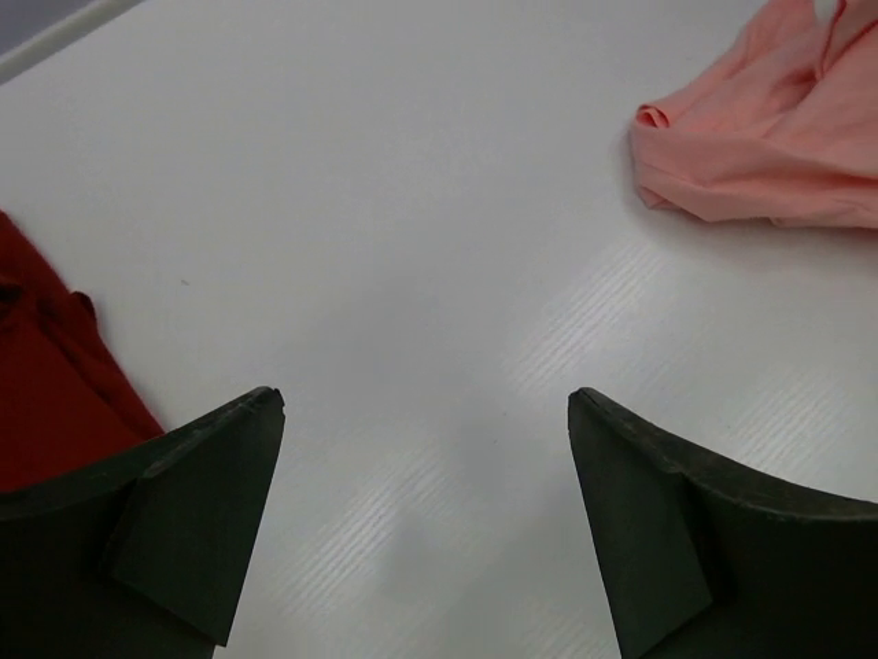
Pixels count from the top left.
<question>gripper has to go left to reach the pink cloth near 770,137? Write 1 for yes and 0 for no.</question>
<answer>0</answer>
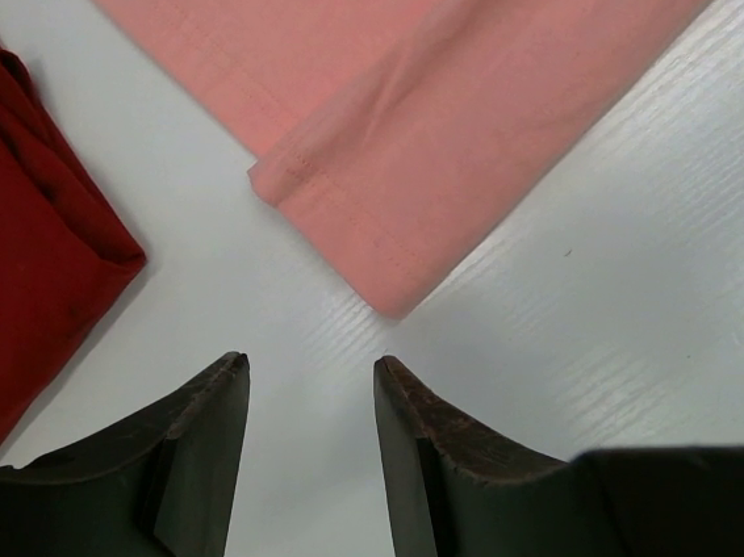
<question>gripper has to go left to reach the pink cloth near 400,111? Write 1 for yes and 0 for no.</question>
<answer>0</answer>
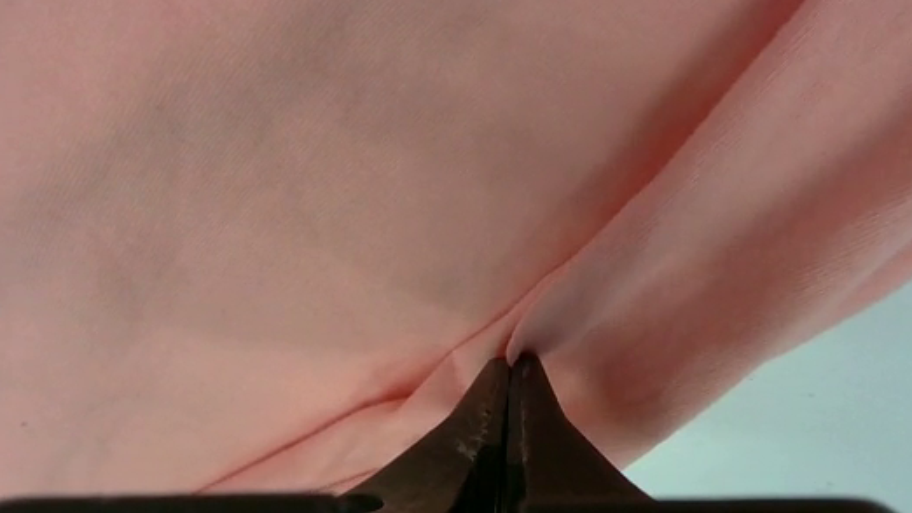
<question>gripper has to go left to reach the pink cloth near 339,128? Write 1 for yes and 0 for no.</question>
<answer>1</answer>
